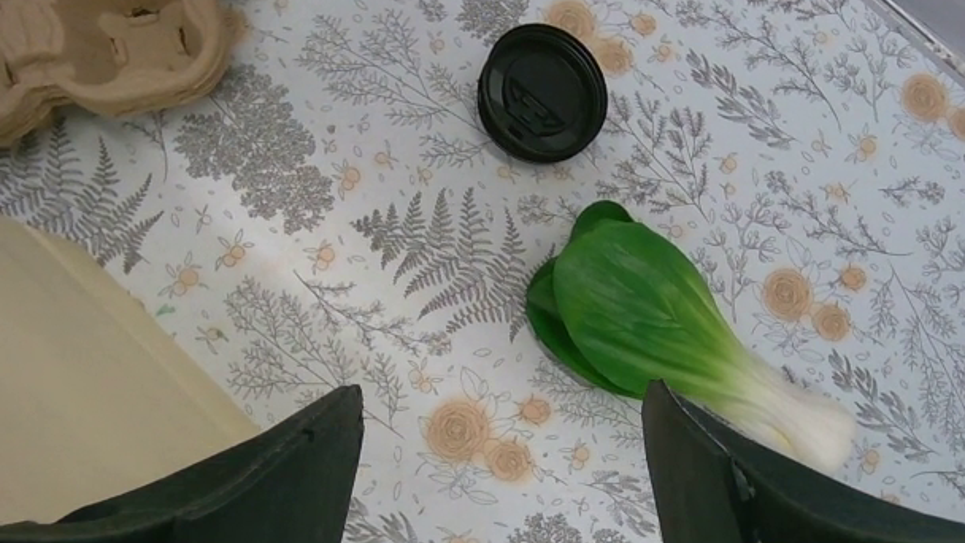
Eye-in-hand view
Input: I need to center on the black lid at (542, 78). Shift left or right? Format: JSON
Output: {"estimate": "right"}
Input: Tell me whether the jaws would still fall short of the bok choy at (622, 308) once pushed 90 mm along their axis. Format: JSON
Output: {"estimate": true}
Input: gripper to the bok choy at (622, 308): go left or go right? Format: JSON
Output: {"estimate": "right"}
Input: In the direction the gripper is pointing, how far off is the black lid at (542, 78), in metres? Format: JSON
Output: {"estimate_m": 0.331}
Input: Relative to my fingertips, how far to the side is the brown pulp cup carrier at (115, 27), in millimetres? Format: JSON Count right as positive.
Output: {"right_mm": -265}
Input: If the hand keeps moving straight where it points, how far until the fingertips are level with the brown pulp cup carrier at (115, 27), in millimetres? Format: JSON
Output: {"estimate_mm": 334}
